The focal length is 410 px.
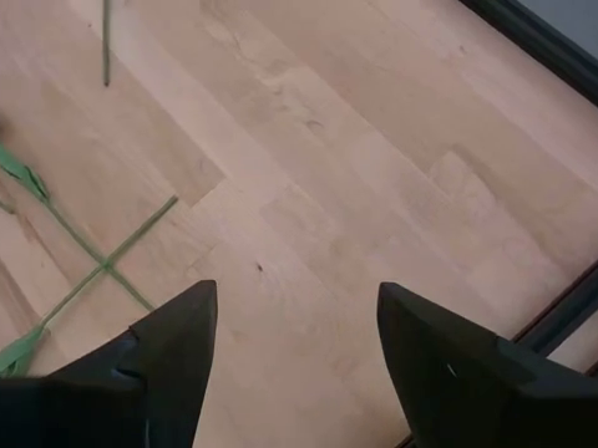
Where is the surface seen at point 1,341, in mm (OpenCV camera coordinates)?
(-299, 118, 376)

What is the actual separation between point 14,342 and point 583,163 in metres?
0.56

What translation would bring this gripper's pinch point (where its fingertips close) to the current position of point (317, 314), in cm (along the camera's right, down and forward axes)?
(1.5, 6.3, 26.2)

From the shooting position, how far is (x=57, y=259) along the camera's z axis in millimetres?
391

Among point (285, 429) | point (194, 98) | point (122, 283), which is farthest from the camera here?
point (194, 98)

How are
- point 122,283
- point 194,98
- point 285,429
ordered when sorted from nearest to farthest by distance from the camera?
point 285,429 → point 122,283 → point 194,98

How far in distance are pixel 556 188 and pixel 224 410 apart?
0.36m

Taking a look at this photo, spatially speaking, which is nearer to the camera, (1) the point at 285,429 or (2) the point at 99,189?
(1) the point at 285,429

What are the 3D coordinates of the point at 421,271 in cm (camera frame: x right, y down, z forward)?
(11.0, 4.3, 37.6)

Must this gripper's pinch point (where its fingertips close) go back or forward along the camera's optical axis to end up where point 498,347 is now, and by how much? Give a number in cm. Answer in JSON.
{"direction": "back", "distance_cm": 3.7}

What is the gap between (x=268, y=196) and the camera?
1.300 feet

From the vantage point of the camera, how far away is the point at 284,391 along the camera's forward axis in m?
0.36

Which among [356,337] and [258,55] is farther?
[258,55]

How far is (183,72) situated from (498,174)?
334 millimetres

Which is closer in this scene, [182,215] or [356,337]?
[356,337]

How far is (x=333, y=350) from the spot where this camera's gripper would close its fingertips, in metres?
0.27

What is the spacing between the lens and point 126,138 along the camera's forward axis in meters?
0.42

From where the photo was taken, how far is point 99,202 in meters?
0.40

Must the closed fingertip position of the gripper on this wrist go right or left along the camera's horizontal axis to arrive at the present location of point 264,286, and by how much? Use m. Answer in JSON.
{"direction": "left", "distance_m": 0.033}

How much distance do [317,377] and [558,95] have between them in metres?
0.35

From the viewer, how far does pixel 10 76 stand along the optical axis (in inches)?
17.28

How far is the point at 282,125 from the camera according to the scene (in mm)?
411

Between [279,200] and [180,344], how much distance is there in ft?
1.08

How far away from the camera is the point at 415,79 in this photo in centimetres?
41.4

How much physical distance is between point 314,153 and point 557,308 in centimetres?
24.9

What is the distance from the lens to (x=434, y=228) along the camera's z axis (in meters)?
0.38

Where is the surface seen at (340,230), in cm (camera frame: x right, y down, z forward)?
(3.8, 0.6, 38.6)
